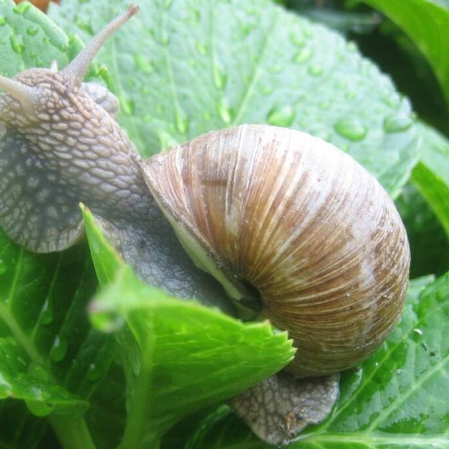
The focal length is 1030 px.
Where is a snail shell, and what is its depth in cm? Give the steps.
Location: (292, 236)
Opposite edges: (185, 143), (392, 327)
Size in the image = √((392 - 185)² + (327 - 143)²) = 277 px
Real size ≈ 3.8 cm
Depth = focal length · real size / size in the image = 1030 · 3.8 / 277 = 14.1 cm
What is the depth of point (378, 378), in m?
0.153
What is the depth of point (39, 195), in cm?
15.4
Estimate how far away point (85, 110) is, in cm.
15.5
